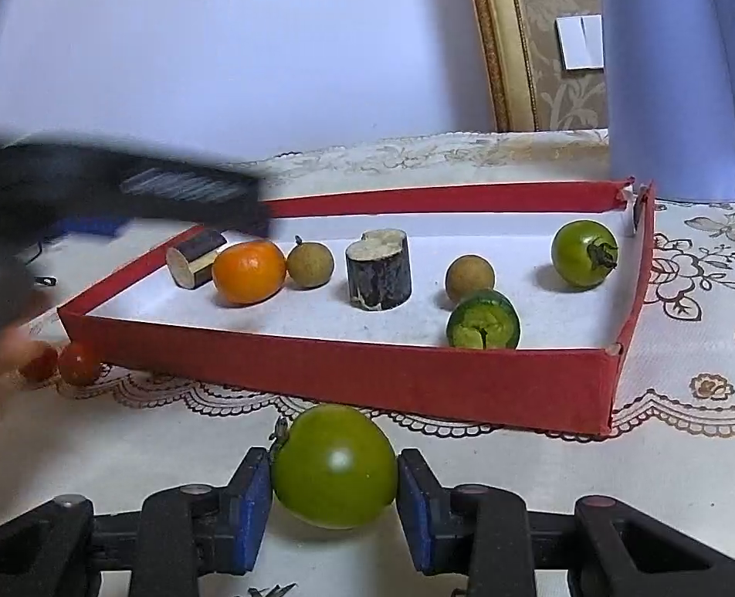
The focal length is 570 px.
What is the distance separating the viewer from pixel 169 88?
1.090 metres

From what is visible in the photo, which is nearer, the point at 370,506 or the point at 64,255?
the point at 370,506

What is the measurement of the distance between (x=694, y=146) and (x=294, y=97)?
84.1 cm

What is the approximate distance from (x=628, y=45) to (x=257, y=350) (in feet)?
1.136

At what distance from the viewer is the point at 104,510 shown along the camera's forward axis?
0.199 metres

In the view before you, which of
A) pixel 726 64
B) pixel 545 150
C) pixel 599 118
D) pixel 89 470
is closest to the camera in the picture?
pixel 89 470

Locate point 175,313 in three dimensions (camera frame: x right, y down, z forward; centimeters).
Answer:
(-12.5, 0.9, 36.3)

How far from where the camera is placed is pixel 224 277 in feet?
1.108

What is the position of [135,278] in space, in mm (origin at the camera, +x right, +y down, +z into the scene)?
(-161, -15, 379)

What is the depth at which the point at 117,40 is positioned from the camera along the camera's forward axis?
1062 mm

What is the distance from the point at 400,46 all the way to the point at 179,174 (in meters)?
0.932

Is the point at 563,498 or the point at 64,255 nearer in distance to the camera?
the point at 563,498

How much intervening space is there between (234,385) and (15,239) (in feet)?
0.435

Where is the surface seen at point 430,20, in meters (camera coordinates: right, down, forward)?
(0.118, -0.502, 0.955)

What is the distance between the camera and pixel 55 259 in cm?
60.1

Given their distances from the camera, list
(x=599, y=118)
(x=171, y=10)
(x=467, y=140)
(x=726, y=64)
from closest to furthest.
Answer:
1. (x=726, y=64)
2. (x=467, y=140)
3. (x=599, y=118)
4. (x=171, y=10)

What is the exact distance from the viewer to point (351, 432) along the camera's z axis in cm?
13.3

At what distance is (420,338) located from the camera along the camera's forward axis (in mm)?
274

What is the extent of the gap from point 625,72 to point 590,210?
141mm

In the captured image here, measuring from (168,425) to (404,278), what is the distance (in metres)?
0.142

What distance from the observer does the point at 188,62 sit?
106.1cm

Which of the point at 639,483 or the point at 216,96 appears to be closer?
the point at 639,483

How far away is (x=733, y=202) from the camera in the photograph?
36.1 cm
